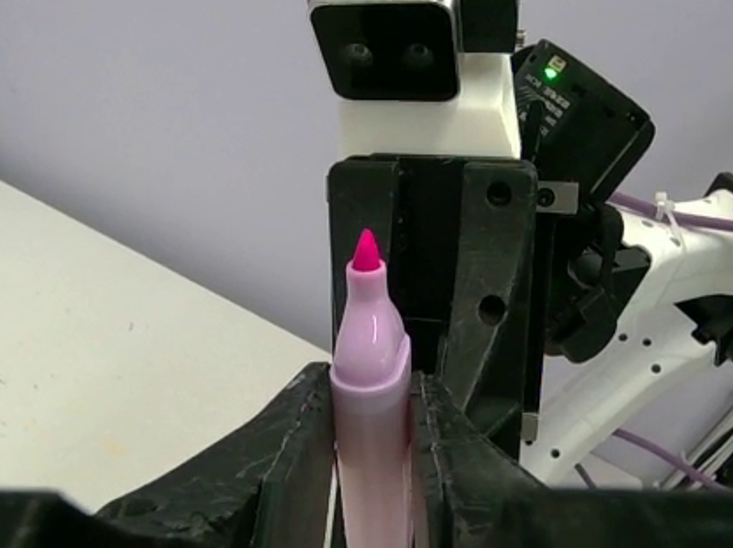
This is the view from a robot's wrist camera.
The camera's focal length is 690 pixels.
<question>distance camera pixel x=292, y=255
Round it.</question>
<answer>85 centimeters</answer>
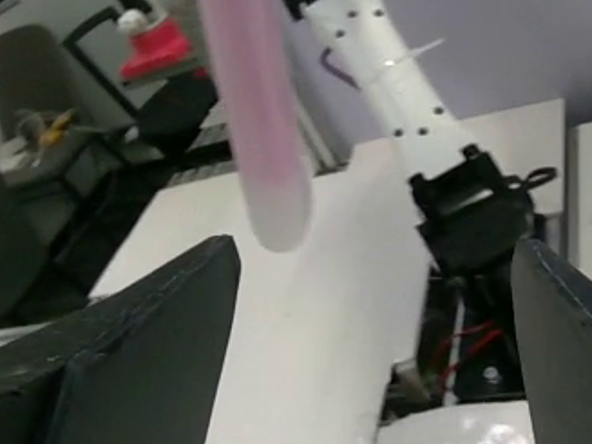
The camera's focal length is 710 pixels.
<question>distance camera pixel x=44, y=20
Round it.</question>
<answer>271 centimeters</answer>
